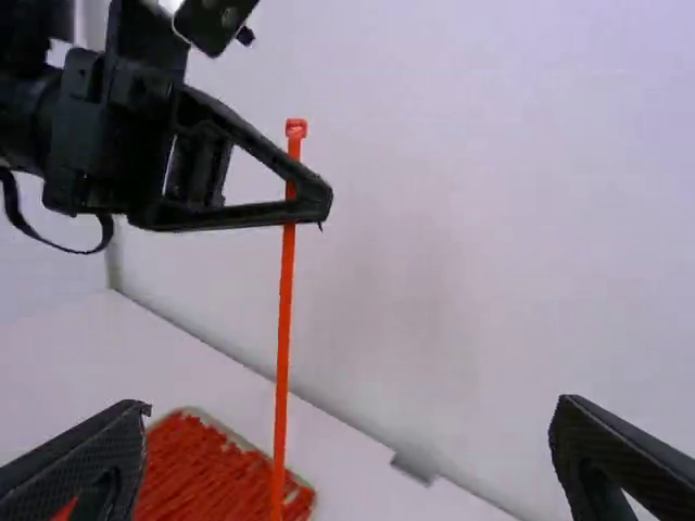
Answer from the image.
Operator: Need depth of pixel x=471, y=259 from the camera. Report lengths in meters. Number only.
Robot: 0.534
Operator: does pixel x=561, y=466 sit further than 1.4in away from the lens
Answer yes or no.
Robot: yes
